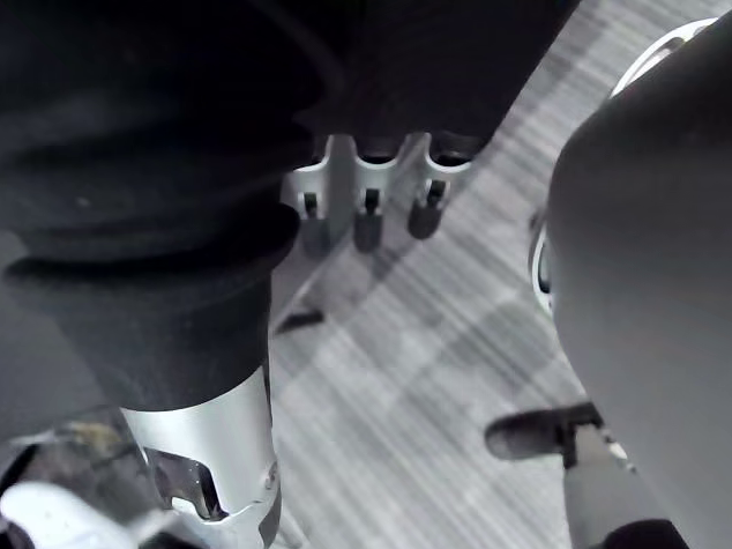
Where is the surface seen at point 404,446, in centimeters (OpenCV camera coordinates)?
(7.2, 32.0, 63.8)

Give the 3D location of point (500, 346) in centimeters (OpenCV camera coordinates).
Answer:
(22.7, 12.1, 58.7)

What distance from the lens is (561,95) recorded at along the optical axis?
0.567m

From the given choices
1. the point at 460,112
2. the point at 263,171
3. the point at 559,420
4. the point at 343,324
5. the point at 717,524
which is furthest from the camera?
the point at 343,324

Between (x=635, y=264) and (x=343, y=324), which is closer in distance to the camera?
(x=635, y=264)

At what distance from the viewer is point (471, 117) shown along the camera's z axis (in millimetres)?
89

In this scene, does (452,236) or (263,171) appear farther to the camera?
(452,236)

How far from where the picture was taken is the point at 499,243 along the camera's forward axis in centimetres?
59.2

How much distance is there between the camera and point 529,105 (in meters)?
0.584

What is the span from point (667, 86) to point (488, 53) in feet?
0.412

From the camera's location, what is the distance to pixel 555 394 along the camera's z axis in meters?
0.556

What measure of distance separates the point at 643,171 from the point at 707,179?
26 mm

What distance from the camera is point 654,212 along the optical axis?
0.446 ft

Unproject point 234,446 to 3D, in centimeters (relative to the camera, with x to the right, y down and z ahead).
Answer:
(-2.5, 3.3, 6.5)

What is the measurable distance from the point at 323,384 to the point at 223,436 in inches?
26.32

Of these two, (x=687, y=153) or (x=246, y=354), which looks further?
(x=687, y=153)

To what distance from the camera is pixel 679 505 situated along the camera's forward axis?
13.7cm

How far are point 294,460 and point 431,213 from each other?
0.700m

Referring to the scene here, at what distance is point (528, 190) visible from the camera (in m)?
0.580

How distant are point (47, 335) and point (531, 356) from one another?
0.597 metres

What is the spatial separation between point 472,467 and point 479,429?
0.069 metres

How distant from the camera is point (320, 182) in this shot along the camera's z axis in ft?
0.503

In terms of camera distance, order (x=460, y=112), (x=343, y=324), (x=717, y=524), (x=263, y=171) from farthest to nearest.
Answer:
(x=343, y=324)
(x=717, y=524)
(x=460, y=112)
(x=263, y=171)
